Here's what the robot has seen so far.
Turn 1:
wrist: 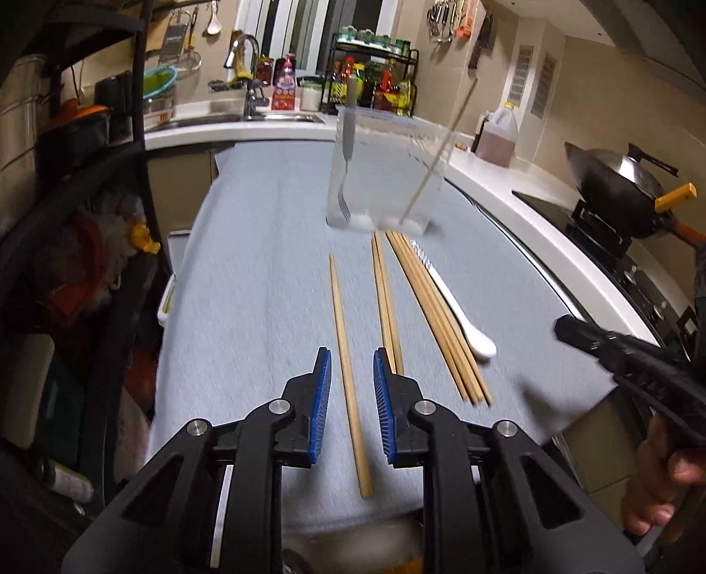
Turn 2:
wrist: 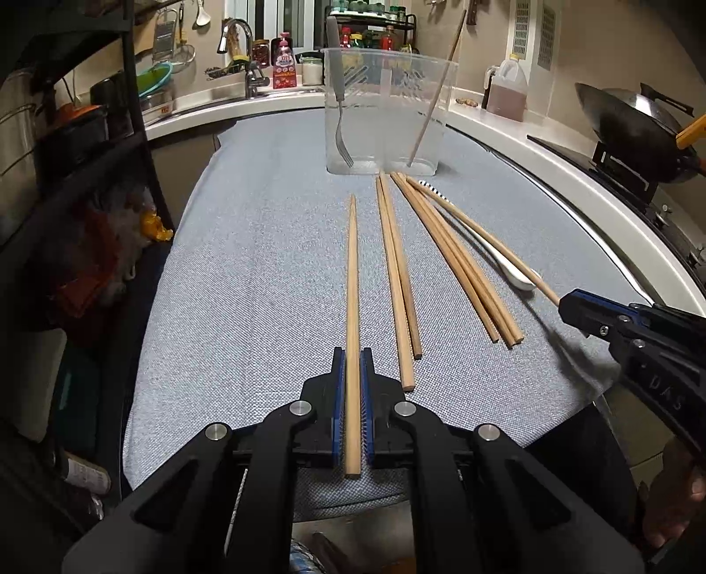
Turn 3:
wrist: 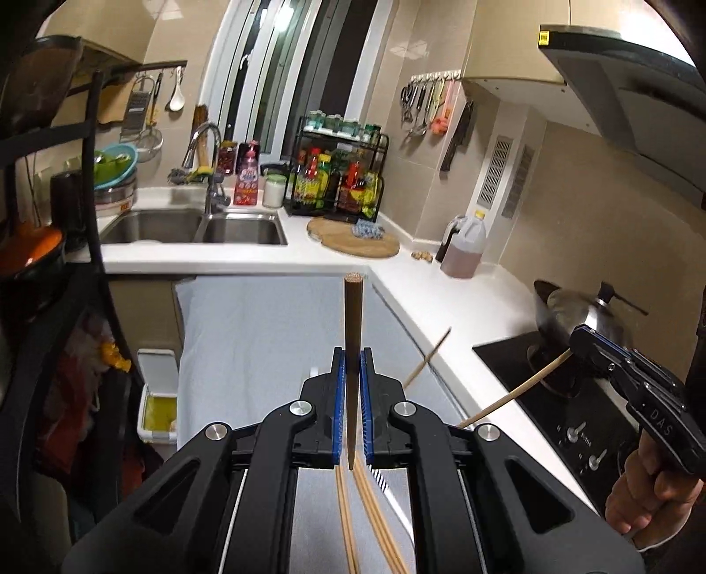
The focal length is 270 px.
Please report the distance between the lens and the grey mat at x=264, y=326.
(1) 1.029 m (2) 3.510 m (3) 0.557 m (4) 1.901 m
3
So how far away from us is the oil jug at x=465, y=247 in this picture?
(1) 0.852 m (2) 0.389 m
1
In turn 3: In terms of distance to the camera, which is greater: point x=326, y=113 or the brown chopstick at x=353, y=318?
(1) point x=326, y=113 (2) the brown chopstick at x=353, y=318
1
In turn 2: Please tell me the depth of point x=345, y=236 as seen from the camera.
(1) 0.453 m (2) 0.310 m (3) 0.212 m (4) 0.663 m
3
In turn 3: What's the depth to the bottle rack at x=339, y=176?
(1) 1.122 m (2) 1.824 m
1
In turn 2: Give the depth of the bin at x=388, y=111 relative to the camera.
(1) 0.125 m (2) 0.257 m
2
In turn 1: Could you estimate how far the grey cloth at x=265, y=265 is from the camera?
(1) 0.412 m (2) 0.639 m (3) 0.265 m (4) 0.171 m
3
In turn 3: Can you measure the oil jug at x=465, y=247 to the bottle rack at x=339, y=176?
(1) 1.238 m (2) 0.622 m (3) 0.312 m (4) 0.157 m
2
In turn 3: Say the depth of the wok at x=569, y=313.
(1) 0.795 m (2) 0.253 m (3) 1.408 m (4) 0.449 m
4
